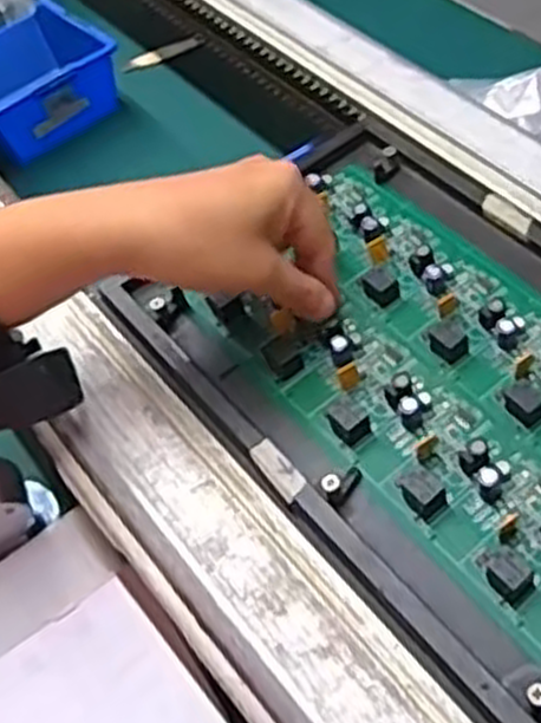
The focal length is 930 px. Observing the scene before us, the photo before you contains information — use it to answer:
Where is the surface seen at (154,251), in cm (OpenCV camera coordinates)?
(-4.7, -4.7, 39.5)

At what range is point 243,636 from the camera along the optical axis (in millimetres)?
373

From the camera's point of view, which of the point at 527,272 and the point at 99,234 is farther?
the point at 527,272

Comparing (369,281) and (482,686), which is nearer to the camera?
(482,686)

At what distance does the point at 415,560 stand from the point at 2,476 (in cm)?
21.0

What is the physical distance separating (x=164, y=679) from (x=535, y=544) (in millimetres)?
165

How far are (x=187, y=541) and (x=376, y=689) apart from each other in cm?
9.9

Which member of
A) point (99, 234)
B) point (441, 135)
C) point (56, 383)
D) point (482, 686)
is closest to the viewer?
point (482, 686)

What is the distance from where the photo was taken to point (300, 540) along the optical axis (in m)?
0.400

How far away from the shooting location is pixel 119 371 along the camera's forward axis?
0.468 metres

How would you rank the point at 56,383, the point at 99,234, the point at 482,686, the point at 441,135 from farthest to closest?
1. the point at 441,135
2. the point at 56,383
3. the point at 99,234
4. the point at 482,686

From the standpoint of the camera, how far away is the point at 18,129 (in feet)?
2.480

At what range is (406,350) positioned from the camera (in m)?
0.452

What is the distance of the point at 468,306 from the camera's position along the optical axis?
0.461 m

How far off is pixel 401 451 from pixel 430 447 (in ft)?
0.044

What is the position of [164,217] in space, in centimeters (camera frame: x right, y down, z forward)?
(-4.3, -6.1, 39.8)

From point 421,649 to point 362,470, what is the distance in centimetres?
8.4

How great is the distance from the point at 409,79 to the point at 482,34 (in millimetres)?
299

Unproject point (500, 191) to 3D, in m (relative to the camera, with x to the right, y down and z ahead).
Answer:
(0.126, -0.092, 0.494)

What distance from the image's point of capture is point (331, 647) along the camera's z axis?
36.3cm

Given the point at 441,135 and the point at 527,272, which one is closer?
the point at 527,272

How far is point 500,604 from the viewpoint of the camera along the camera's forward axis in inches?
14.66

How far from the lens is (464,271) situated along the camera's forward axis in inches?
18.69
